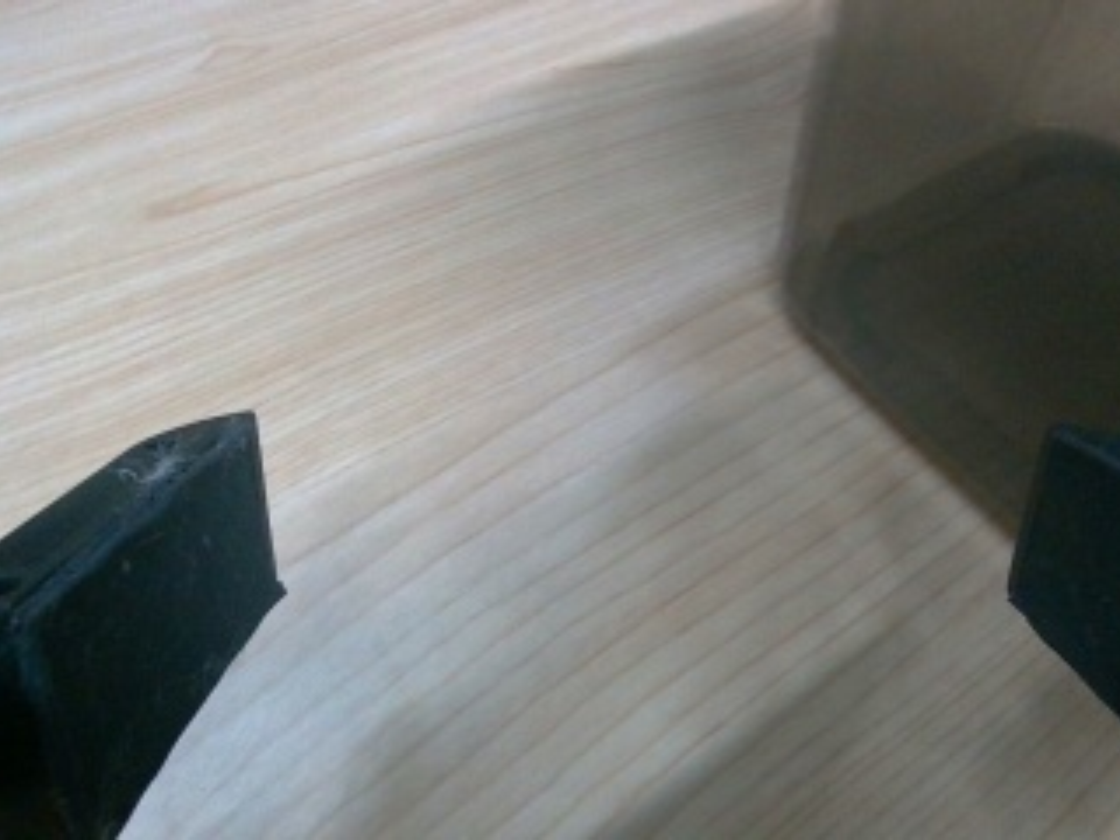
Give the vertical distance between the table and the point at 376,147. 0.000 m
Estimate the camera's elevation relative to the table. 0.128 m
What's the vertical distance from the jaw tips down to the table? 0.030 m
